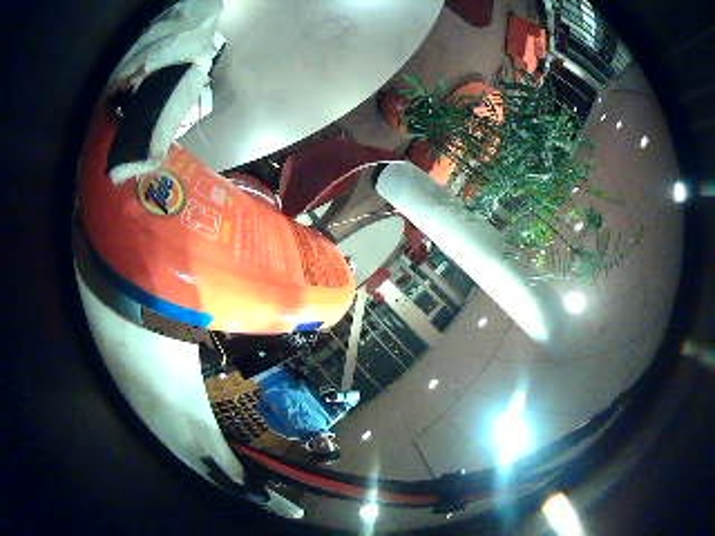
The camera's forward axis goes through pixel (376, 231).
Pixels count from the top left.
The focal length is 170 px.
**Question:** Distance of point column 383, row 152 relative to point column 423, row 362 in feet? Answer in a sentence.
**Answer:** distance from point column 423, row 362 to point column 383, row 152 is roughly 17.7ft

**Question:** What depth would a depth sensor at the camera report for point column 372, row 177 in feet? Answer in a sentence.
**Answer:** The depth at point column 372, row 177 is 6.2ft.

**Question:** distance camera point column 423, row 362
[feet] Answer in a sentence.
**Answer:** The photo places point column 423, row 362 at a depth of 12.6ft.

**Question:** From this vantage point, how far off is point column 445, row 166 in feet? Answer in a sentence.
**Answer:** Point column 445, row 166 sits 6.9ft from the camera.

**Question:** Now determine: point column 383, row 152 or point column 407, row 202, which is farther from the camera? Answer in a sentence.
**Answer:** Of point column 383, row 152 and point column 407, row 202, the more distant from the viewpoint is point column 407, row 202.

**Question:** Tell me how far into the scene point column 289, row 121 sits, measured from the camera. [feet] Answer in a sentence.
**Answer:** Point column 289, row 121 sits 0.9ft from the camera.

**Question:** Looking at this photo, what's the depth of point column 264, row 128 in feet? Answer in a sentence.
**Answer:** The range from the camera to point column 264, row 128 is 0.8ft.

